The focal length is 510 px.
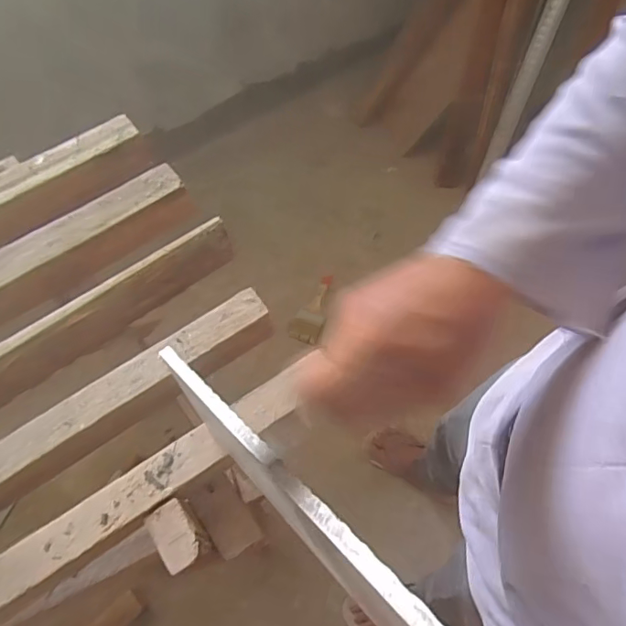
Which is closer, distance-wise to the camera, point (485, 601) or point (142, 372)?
point (485, 601)

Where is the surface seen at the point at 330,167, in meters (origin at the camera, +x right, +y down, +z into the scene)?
(0.053, -0.434, 1.532)

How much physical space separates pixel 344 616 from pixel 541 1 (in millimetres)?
1358

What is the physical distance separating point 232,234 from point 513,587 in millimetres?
1190

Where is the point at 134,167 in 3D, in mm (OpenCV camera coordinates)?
(-198, -162, 572)

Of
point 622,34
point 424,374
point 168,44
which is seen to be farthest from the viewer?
point 168,44

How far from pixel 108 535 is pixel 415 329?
30.9 centimetres

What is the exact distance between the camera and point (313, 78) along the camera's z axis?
157.0 cm

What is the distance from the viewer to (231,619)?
1.065 meters

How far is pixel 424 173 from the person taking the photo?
5.095 feet

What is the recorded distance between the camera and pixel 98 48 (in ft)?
3.851

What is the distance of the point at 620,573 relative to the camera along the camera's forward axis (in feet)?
0.776

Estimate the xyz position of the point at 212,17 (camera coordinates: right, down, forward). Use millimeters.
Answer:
(-241, -708, 1236)

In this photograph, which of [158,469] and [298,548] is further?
[298,548]

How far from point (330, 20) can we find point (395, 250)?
0.676m

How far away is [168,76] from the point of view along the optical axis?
1.336m

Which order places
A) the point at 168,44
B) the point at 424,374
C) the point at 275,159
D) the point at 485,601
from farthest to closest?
the point at 275,159, the point at 168,44, the point at 485,601, the point at 424,374

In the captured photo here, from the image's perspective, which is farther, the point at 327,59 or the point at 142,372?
the point at 327,59

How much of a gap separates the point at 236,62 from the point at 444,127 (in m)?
0.597

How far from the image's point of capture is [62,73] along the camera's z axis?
1.188 meters

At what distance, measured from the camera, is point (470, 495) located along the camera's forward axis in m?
0.402

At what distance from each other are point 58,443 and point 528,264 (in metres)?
0.388

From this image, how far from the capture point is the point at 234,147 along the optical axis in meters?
1.504
